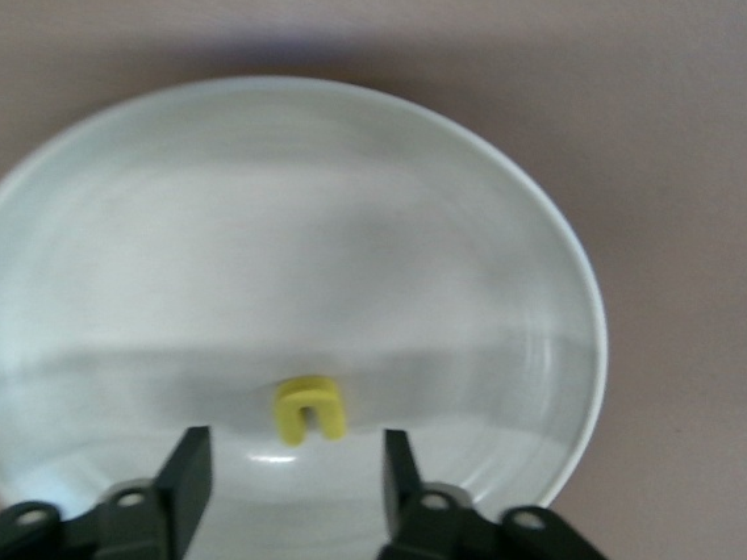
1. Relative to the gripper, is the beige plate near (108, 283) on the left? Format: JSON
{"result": true}
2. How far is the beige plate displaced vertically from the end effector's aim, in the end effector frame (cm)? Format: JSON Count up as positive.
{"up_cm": 5.6}
